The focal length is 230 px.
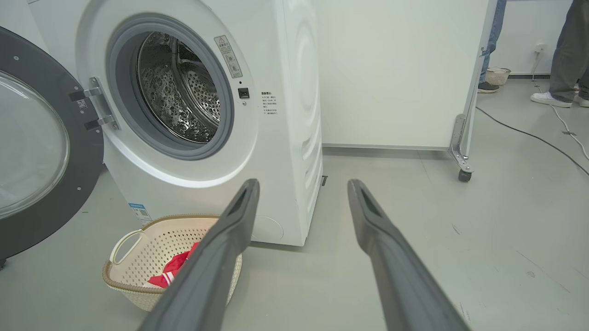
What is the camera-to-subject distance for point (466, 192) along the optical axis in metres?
0.821

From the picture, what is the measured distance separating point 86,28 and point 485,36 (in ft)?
3.696

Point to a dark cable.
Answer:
[529,134]

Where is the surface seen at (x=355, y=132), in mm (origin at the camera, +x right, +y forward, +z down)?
(290, 1027, -221)

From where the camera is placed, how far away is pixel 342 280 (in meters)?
0.571

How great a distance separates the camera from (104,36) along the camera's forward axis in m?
0.466

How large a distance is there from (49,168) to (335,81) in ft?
3.011

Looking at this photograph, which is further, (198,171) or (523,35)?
(523,35)

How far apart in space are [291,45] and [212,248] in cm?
47.7

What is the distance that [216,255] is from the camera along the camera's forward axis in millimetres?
69

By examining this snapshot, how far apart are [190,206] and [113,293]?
11.95 inches

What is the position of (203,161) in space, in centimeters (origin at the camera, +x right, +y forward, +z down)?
(-22.9, 57.7, -4.9)

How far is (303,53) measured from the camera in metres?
0.550

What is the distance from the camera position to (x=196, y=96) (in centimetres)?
85.7

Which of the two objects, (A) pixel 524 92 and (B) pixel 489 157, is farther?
(A) pixel 524 92

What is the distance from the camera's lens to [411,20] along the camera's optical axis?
0.760 m

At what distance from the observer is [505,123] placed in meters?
1.338

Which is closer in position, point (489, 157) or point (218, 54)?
point (218, 54)
